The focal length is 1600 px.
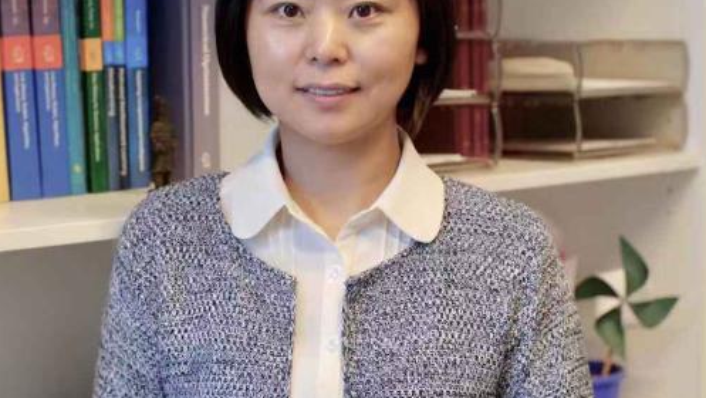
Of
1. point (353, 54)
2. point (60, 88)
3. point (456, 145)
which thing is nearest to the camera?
point (353, 54)

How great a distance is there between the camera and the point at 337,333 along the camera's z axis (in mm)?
1167

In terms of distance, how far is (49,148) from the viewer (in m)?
1.36

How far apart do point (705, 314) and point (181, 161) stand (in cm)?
69

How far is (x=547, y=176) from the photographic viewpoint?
1582 mm

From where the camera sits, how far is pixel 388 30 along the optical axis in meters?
1.15

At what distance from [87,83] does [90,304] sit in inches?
11.5

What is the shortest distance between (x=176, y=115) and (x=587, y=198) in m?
0.65

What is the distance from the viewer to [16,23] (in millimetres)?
1320

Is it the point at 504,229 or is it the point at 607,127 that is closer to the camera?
the point at 504,229

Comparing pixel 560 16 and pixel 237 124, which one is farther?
pixel 560 16

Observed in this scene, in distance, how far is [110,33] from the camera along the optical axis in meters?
1.37

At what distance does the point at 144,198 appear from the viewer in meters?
1.30

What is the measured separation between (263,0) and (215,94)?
0.25 m

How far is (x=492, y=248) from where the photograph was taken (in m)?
1.22

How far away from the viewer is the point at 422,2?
46.5 inches

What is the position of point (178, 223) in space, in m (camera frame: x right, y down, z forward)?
(-0.13, 0.02, 1.22)

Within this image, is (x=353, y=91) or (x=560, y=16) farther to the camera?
(x=560, y=16)

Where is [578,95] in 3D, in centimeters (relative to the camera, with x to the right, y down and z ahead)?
(24, -11, 171)

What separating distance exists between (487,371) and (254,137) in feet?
1.08

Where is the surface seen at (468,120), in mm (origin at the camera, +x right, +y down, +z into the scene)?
(117, -80, 1619)

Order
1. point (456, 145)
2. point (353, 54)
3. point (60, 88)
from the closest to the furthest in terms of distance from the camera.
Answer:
1. point (353, 54)
2. point (60, 88)
3. point (456, 145)

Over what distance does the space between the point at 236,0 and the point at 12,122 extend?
26cm
